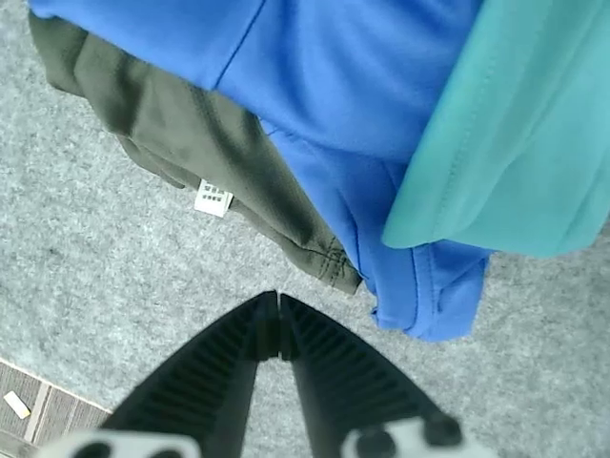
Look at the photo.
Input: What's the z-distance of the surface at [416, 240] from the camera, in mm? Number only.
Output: 139
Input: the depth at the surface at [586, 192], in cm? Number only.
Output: 14.0
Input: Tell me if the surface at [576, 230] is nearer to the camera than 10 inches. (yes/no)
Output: yes
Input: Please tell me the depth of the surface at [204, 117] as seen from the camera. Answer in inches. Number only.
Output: 6.0
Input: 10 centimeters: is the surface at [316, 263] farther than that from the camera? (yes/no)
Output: yes
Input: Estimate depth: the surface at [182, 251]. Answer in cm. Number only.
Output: 21.6
